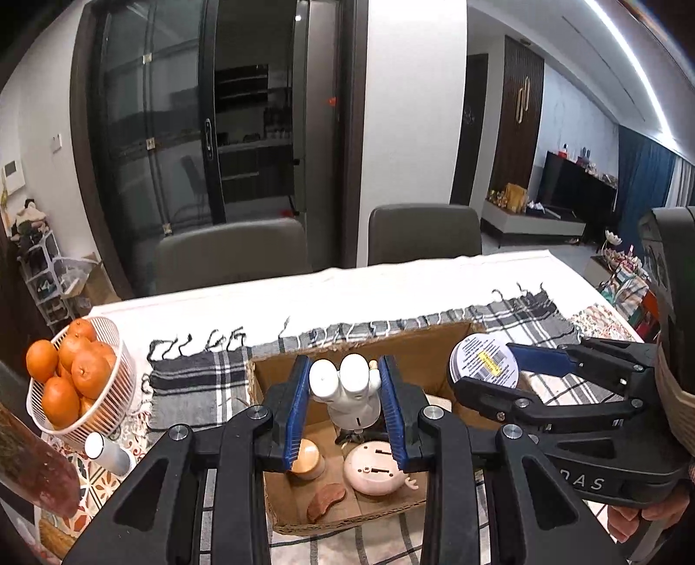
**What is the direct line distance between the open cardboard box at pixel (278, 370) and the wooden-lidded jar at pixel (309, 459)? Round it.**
Approximately 10 cm.

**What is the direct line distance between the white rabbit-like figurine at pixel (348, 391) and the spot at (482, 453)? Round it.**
Approximately 6 cm.

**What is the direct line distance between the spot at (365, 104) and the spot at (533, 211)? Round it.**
Approximately 230 cm.

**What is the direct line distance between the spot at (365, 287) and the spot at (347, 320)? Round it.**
Approximately 11 cm.

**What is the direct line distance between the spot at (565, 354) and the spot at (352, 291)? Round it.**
Approximately 44 cm.

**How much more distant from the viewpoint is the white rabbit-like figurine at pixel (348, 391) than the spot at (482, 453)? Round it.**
4 cm more distance.

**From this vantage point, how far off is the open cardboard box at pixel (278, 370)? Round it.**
Roughly 23 cm.

